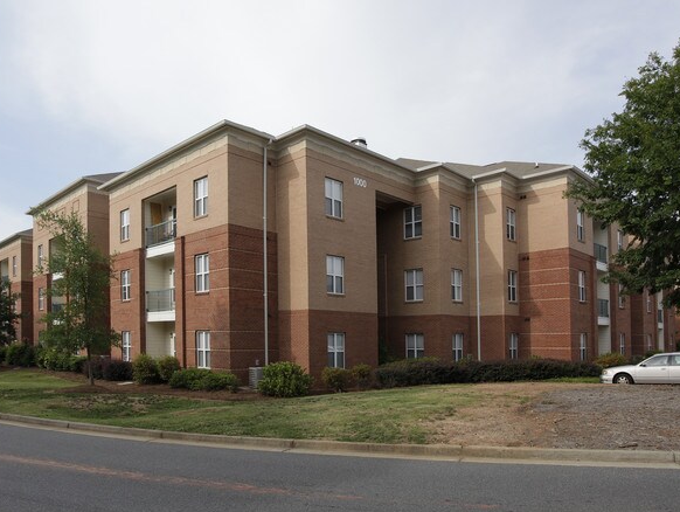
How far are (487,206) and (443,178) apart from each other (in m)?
3.06

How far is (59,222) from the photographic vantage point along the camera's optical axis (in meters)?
23.3

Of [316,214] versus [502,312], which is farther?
[502,312]

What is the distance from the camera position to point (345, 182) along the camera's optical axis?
25898 mm

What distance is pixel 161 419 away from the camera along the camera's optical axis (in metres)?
14.3

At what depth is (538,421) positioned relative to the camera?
11359 mm

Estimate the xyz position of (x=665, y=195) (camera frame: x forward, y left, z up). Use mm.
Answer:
(19597, -10522, 1951)

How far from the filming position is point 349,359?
25.2m

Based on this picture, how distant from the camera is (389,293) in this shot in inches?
1208

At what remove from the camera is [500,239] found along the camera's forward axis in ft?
100

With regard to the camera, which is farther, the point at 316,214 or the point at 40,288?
the point at 40,288

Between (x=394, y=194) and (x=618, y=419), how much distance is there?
18654mm

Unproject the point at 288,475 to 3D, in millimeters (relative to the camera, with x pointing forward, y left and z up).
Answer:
(8634, 752, -3155)

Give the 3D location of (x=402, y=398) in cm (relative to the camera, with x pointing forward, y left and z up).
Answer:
(1571, -163, -371)

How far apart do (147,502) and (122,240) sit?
25451 mm

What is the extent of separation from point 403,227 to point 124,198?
14.4 m

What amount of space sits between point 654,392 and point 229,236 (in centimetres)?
1518

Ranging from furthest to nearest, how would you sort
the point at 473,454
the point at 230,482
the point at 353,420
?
the point at 353,420 → the point at 473,454 → the point at 230,482

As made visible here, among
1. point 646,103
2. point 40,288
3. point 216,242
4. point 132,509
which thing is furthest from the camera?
point 40,288

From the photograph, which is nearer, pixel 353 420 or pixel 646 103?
pixel 353 420

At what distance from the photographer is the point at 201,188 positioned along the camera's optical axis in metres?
25.1

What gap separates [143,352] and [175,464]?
787 inches

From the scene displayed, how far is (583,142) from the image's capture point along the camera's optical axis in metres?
21.6
